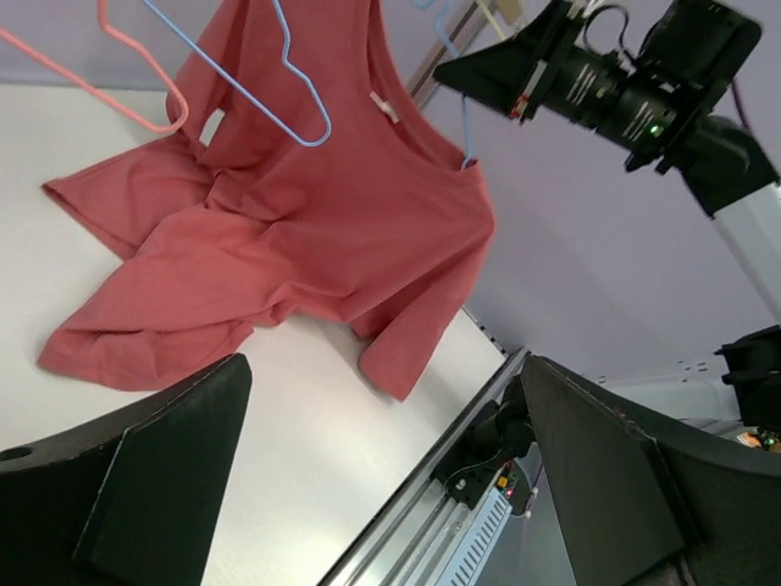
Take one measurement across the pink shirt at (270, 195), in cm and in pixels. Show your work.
Physical size ~ 50.1 cm
Edges: (45, 187), (488, 203)
Apparent size = sqrt((488 - 45)**2 + (203 - 187)**2) = 443 px
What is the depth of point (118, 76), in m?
0.726
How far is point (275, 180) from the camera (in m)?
0.601
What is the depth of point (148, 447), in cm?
8.6
